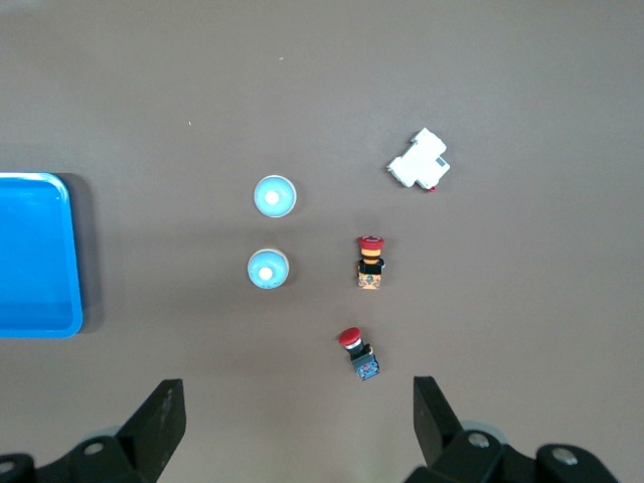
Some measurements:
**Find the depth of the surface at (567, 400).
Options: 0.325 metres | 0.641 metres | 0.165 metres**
0.641 metres

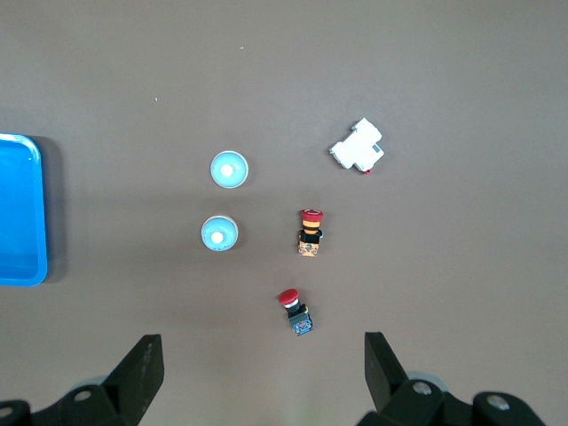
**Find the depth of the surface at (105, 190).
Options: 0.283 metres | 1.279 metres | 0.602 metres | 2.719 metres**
0.602 metres

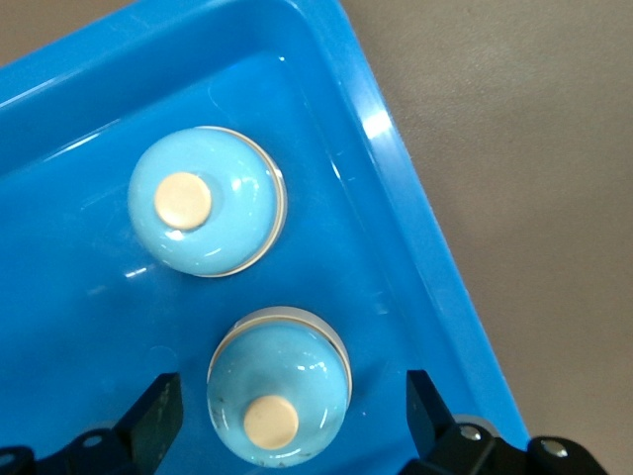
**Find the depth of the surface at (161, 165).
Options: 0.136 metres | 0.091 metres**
0.136 metres

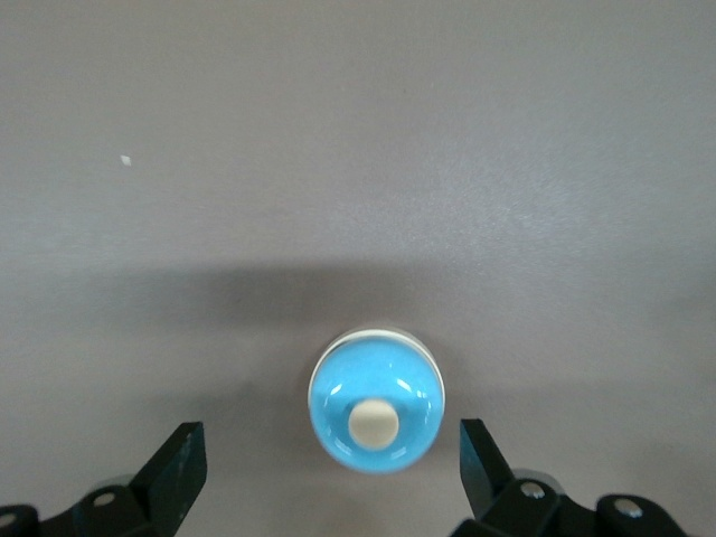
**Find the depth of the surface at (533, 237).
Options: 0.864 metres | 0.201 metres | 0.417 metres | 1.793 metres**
0.201 metres

